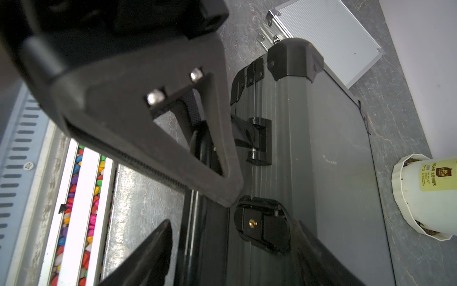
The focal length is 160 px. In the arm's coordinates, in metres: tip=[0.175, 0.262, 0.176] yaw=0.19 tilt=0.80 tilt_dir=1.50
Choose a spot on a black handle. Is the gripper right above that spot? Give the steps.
Black handle: pixel (192, 247)
Where the gripper would land: (203, 206)
Error right in the picture ≈ -0.022 m
Error up in the picture ≈ -0.007 m
Picture right, in the arm's axes = (cos(yaw), sin(yaw)) = (cos(0.19), sin(0.19)) = (0.982, 0.189)
Picture up, in the arm's axes = (-sin(yaw), cos(yaw)) = (-0.189, 0.982)
Move = error right * picture right + error up * picture up = -0.022 * (0.982, 0.189) + (-0.007) * (-0.189, 0.982) = (-0.020, -0.011) m
Target = tip + move = (0.175, 0.262) + (-0.020, -0.011) = (0.155, 0.251) m
Length of the move = sqrt((-0.020)^2 + (-0.011)^2) = 0.023 m
Lined up (within 0.02 m)? 0.023 >= 0.02, so no
